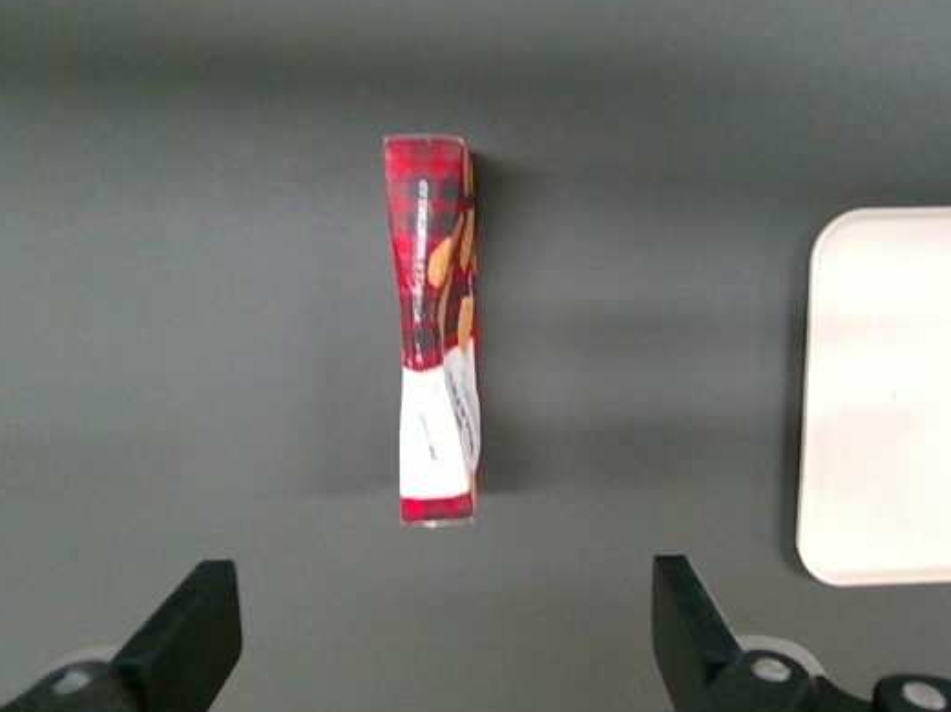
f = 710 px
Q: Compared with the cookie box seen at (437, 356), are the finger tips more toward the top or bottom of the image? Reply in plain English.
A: The finger tips are nearer the bottom of the image than the cookie box seen at (437, 356).
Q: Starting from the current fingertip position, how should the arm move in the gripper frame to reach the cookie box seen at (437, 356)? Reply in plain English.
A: I can touch the cookie box with my fingertips by moving 1.6 centimeters left, 0.7 centimeters up and 21.6 centimeters forward.
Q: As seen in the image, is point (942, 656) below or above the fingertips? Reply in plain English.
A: In the image, point (942, 656) is below the fingertips.
